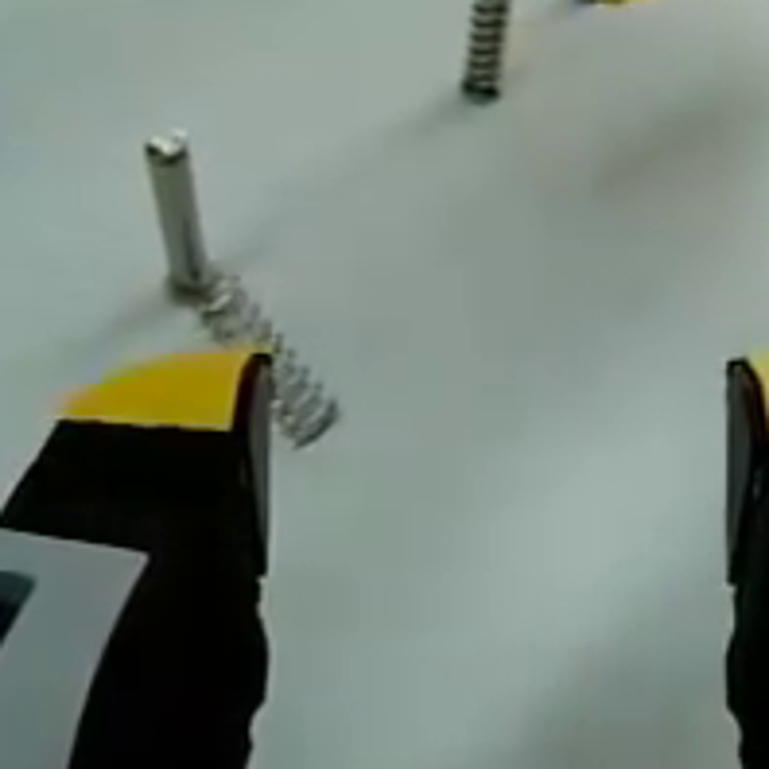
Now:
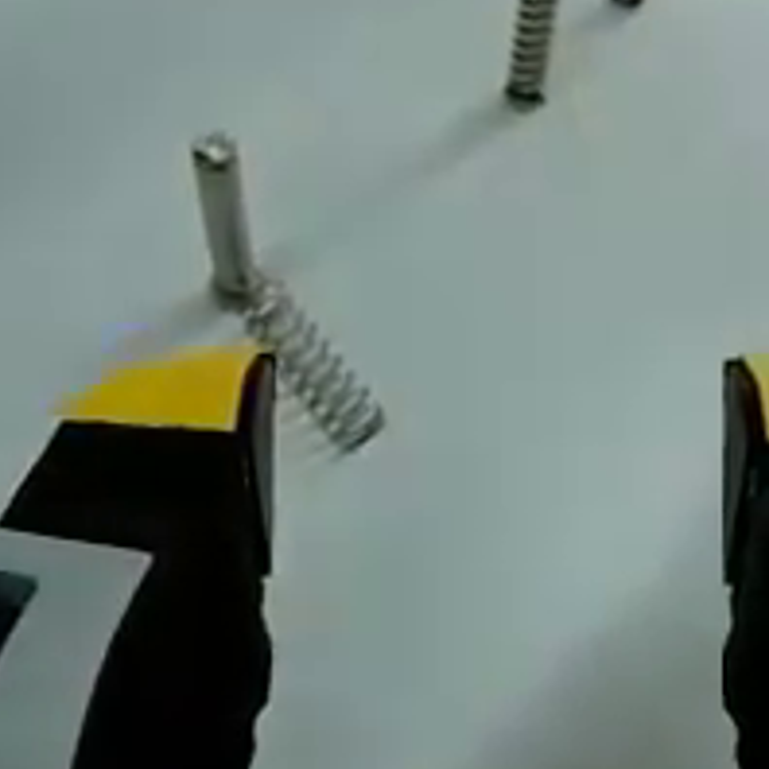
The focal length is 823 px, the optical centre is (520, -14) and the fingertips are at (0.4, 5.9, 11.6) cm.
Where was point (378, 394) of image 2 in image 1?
[331, 388]
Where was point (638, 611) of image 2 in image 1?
[629, 609]
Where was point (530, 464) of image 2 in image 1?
[491, 459]
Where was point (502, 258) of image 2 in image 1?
[460, 252]
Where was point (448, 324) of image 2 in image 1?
[405, 318]
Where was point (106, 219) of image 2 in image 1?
[69, 216]
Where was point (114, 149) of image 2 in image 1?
[77, 148]
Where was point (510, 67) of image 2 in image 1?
[467, 62]
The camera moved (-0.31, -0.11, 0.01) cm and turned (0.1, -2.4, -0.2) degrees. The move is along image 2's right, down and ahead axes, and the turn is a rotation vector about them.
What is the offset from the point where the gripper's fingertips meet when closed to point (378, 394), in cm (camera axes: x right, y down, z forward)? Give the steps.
Same point in image 1: (331, 388)
Lens distortion: large, but it mostly cancels out here
Corrected for the turn = (331, 388) rotated by (-0.1, 2.4, 0.2) degrees = (365, 386)
Parallax in x = 365 - 378 = -13 px
Pixels from centre = 365 - 520 = -155 px
Depth = (focal length × move right - pixels from centre × move ahead) / parallax = (823 × (-0.31) - (-155) × 0.01) / (-13) = (-255.13 - (-1.55)) / (-13) = -253.58 / (-13) = 19.5 cm
Right of the camera ≈ -3.7 cm
Down from the camera ≈ 10.7 cm
Offset = (right, down, depth) - fingertips = (-3.7, 10.7, 19.5) - (0.4, 5.9, 11.6) = (-4.1, 4.8, 7.9) cm
Would closing now pinch that exact spot? no
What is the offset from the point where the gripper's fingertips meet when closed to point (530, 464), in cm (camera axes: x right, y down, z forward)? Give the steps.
Same point in image 1: (491, 459)
Lens distortion: too large to triangulate
Estimated depth ≈ 18.5 cm
Right of the camera ≈ 0.2 cm
Down from the camera ≈ 12.2 cm
Offset = (right, down, depth) - fingertips = (0.2, 12.2, 18.5) - (0.4, 5.9, 11.6) = (-0.2, 6.3, 6.9) cm
Would closing now pinch that exact spot? no
